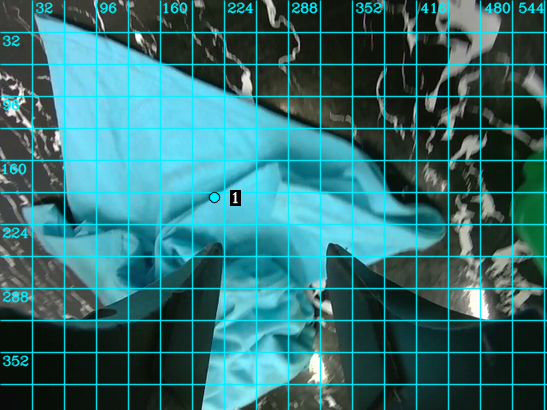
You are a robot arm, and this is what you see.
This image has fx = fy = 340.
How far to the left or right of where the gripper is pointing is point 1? Left 0.046 m
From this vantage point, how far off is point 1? Approximately 0.255 m
